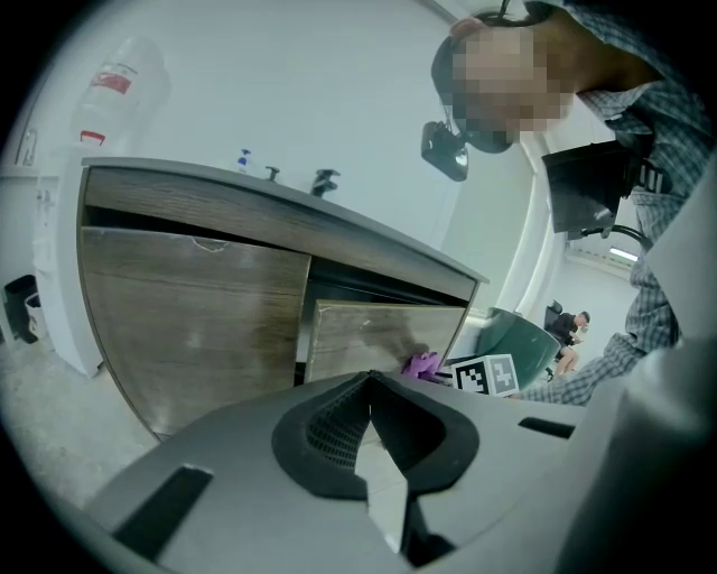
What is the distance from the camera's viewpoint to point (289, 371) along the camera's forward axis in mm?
267

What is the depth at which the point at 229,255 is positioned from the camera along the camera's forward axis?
17.5 centimetres

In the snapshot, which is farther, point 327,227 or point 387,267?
point 387,267

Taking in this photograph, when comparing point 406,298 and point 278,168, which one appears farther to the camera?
point 278,168

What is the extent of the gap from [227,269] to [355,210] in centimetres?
58.5

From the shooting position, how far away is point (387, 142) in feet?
1.98

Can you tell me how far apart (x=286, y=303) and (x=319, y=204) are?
14.1 centimetres

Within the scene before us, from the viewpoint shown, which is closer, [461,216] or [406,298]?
[406,298]

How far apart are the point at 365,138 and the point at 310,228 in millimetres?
657

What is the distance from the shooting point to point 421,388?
82mm

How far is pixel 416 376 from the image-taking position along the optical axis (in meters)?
0.33

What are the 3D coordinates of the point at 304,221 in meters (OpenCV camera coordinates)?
(-0.073, -0.081, 0.196)

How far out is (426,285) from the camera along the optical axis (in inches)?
12.39

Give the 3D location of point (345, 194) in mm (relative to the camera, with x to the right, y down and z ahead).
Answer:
(-69, -371, 629)

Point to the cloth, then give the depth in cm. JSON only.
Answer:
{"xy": [424, 366], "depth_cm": 33.4}

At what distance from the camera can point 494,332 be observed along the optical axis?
1.33 meters

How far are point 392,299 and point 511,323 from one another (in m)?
1.49

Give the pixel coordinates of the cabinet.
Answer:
(202, 314)

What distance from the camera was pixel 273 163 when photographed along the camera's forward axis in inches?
19.39
